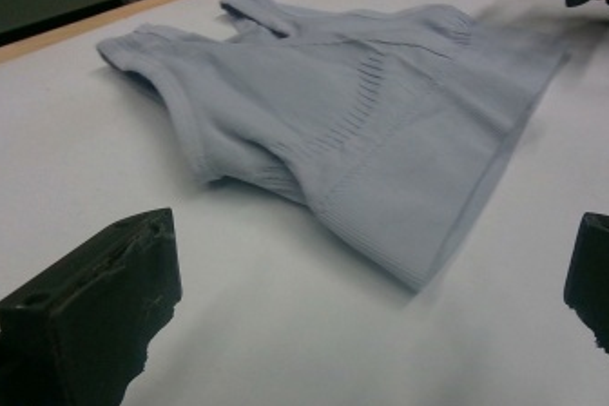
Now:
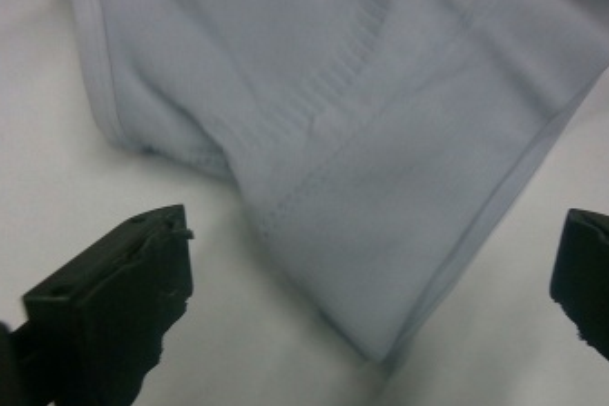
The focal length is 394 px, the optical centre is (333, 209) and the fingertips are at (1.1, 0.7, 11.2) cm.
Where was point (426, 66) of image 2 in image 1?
[412, 109]
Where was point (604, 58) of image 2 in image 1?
[528, 97]
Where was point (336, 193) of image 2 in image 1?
[367, 183]
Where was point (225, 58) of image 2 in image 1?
[275, 113]
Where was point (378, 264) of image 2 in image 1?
[406, 226]
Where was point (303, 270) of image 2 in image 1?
[353, 228]
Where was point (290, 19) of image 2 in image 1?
[316, 89]
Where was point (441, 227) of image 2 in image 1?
[444, 206]
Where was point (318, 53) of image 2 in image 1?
[338, 106]
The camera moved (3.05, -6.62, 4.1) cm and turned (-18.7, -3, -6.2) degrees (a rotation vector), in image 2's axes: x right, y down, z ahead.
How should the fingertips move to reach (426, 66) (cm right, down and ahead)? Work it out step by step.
In image 1: (412, 109)
Lens distortion: small
Corrected for the turn = (412, 109) rotated by (18.7, 3, 6.2) degrees = (467, -36)
Parallax in y = -36 - 66 = -102 px
Pixels from centre = -36 - 209 = -245 px
Depth = (focal length · move down - pixels from centre · move ahead) / parallax = (394 · (-6.62) - (-245) · 4.1) / (-102) = (-2608.28 - (-1004.5)) / (-102) = -1603.78 / (-102) = 15.7 cm
Right of the camera = (x - centre x) · depth / focal length = (426 - 333) · 15.7 / 394 = 3.7 cm
Down from the camera = (y - centre y) · depth / focal length = (66 - 209) · 15.7 / 394 = -5.7 cm
Offset = (right, down, depth) - fingertips = (3.7, -5.7, 15.7) - (1.1, 0.7, 11.2) = (2.6, -6.4, 4.5) cm
Is that point where the fingertips would close? no
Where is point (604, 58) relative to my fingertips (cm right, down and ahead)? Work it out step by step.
In image 1: (528, 97)
Lens distortion: small
Corrected for the turn = (528, 97) rotated by (18.7, 3, 6.2) degrees = (610, -39)
Parallax in y = -39 - 58 = -97 px
Pixels from centre = -39 - 209 = -248 px
Depth = (focal length · move down - pixels from centre · move ahead) / parallax = (394 · (-6.62) - (-248) · 4.1) / (-97) = (-2608.28 - (-1016.8)) / (-97) = -1591.48 / (-97) = 16.4 cm
Right of the camera ≈ 11.4 cm
Down from the camera ≈ -6.4 cm
Offset = (right, down, depth) - fingertips = (11.4, -6.4, 16.4) - (1.1, 0.7, 11.2) = (10.3, -7.1, 5.2) cm
Is that point where the fingertips would close? no
